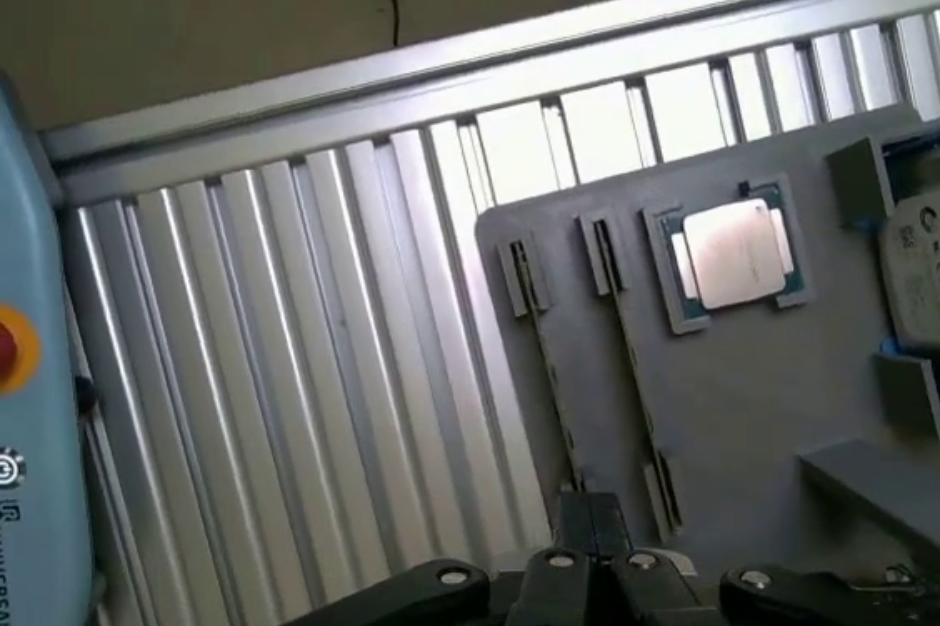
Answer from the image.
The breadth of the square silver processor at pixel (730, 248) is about 4.9cm.
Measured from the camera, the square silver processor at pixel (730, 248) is 28.1cm away.
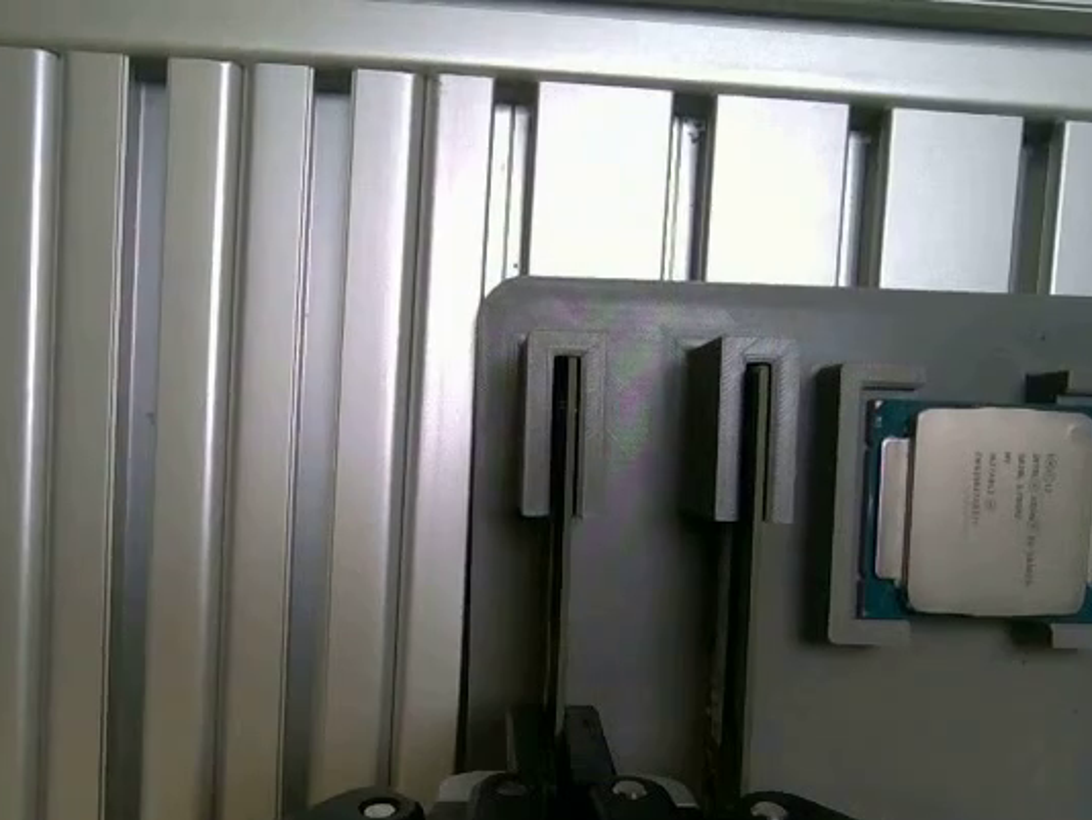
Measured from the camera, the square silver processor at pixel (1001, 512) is 16.0cm away.
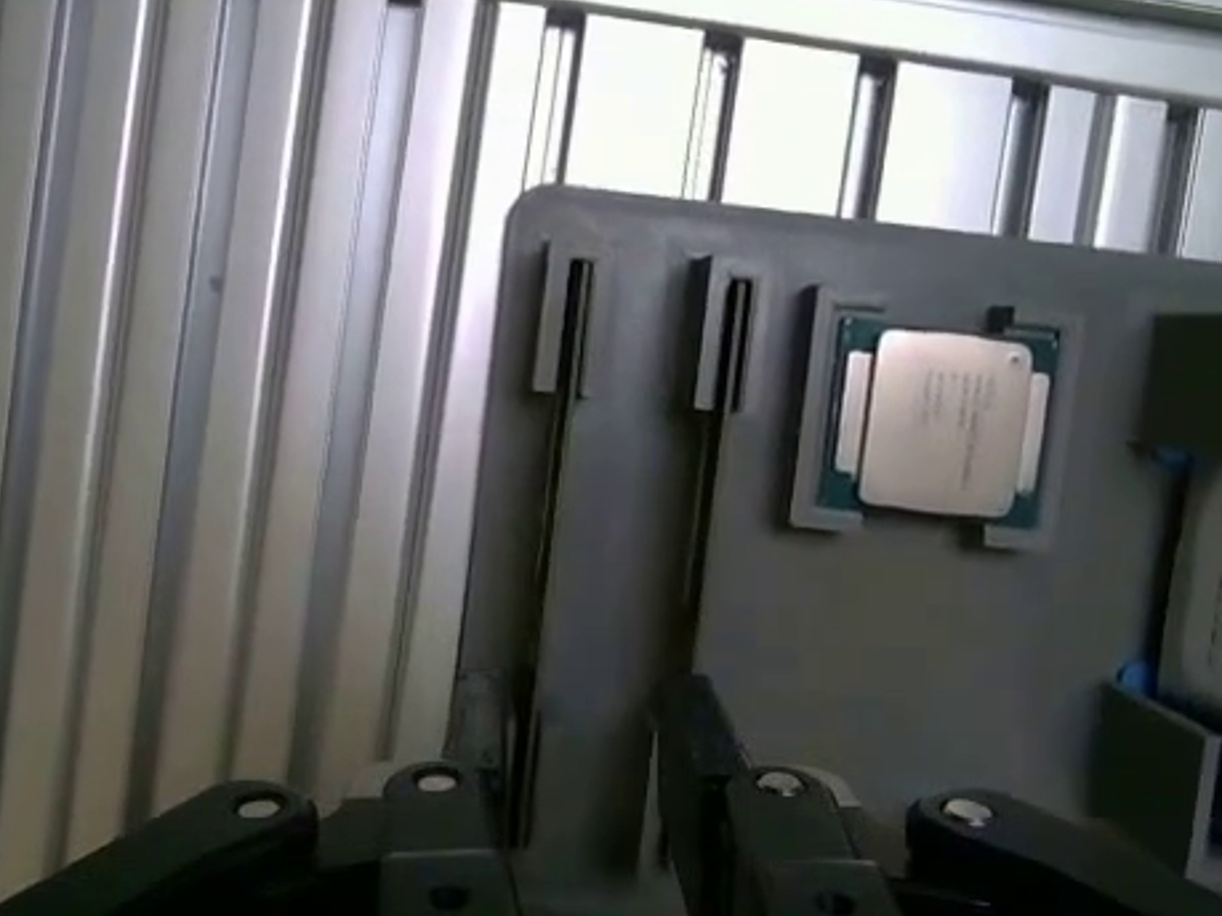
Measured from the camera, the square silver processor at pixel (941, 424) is 24.4cm away.
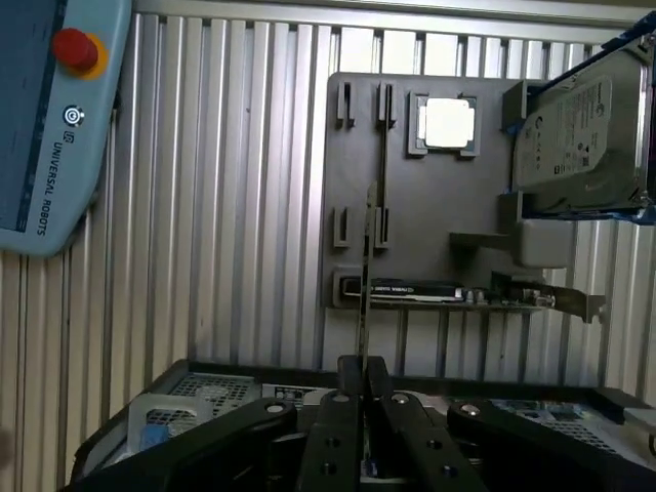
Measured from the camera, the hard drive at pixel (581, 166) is 27.3cm away.
